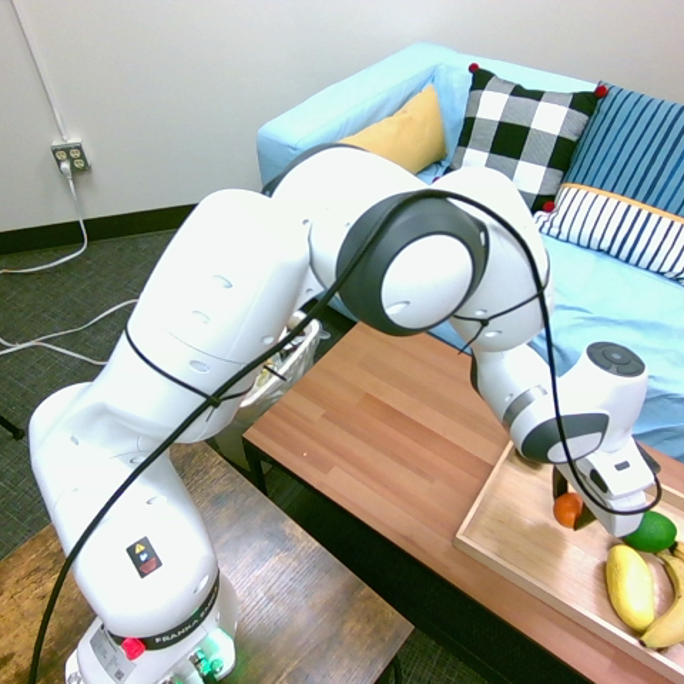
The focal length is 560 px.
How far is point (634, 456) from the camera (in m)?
0.732
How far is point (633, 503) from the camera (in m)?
0.724
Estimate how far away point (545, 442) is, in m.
0.664
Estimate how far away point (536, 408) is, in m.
0.675
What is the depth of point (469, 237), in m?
0.390
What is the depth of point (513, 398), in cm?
70.3
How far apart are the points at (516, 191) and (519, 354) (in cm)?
32.2
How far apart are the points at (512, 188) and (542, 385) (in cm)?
31.2
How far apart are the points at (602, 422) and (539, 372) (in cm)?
9.3
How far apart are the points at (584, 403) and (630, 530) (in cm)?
21.7
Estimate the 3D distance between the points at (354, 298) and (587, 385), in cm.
40.8
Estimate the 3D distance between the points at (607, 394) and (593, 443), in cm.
6.3
